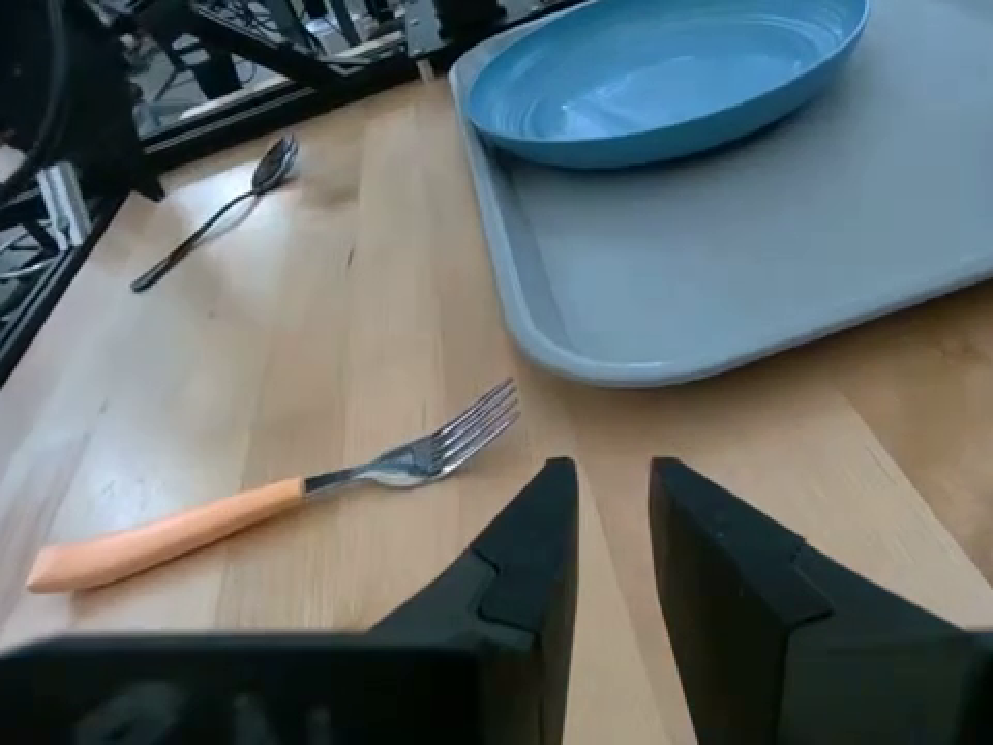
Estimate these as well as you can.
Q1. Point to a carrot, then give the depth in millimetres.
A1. No carrot in this image.

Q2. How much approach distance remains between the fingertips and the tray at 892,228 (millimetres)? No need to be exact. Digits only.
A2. 199

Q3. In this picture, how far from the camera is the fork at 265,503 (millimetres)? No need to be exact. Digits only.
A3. 262

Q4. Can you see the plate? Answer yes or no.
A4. Yes.

